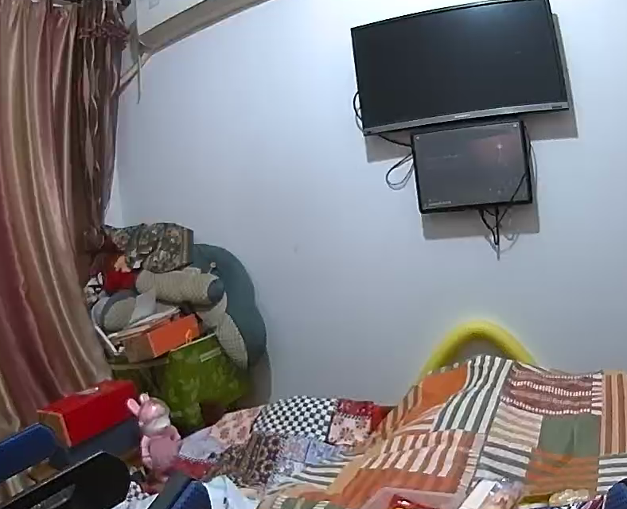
Query: In the actual world, the point at [535, 297] is how far from the point at [96, 295]? (in m) Just the number.
Result: 1.85
Query: how about the point at [548, 254], is it farther than 2.8 m from the camera
Write 1 for yes and 0 for no.
Result: 0
Query: How much distance separates the camera from the point at [604, 347]? (in m) Just the number.
Result: 1.49
Query: Taking the point at [309, 461] as the reference, how far behind it is the point at [211, 123] in depth? (in m) Just the number.
Result: 0.99
Query: The point at [96, 295] and the point at [535, 297]: which is further from the camera?
Result: point at [96, 295]
